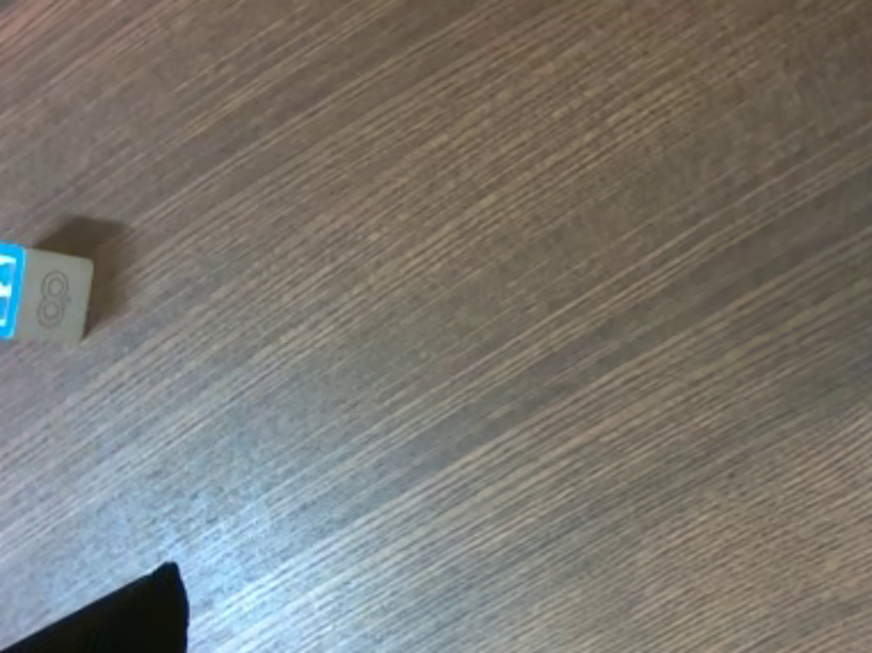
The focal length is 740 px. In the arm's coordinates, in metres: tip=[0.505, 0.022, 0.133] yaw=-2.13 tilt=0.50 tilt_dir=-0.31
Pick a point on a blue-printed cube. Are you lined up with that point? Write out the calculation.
Blue-printed cube: pixel (17, 295)
Going straight down, the gripper lands at: (605, 477)
Offset right in the picture ≈ -0.190 m
Offset up in the picture ≈ 0.057 m
Picture right, in the arm's axes = (cos(yaw), sin(yaw)) = (cos(-2.13), sin(-2.13)) = (-0.531, -0.848)
Picture up, in the arm's axes = (-sin(yaw), cos(yaw)) = (0.848, -0.531)
Move = offset right · picture right + offset up · picture up = -0.190 · (-0.531, -0.848) + 0.057 · (0.848, -0.531) = (0.149, 0.131) m
New position = tip + move = (0.505, 0.022) + (0.149, 0.131) = (0.654, 0.153) m
Distance to move = √(0.149² + 0.131²) = 0.198 m
Lined up (within 0.02 m)? 0.198 ≥ 0.02, so no
